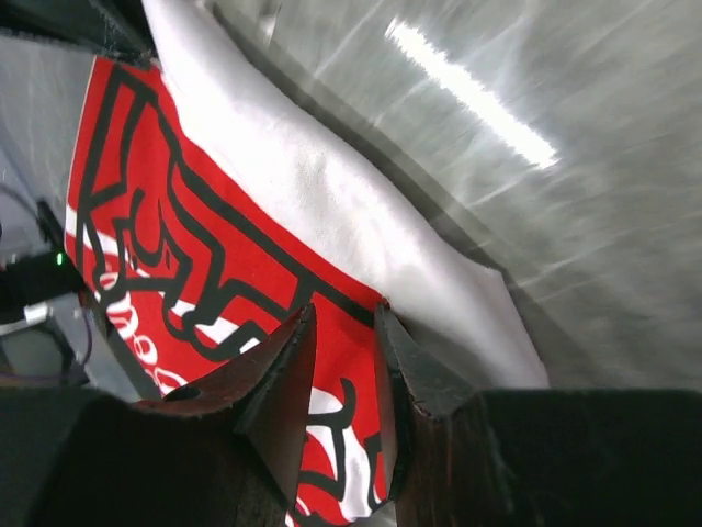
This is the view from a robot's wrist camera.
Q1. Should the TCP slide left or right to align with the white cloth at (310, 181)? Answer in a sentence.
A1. The lateral correction needed for the white cloth is to the left.

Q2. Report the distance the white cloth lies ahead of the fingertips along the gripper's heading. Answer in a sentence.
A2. Only counting the approach direction, the white cloth is forward of the fingertip plane by 3.0 centimeters.

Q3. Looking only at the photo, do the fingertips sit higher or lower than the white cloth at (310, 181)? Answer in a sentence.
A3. The fingertips are lower in the photo.

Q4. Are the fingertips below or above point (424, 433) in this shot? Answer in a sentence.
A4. In the shot, the fingertips are above point (424, 433).

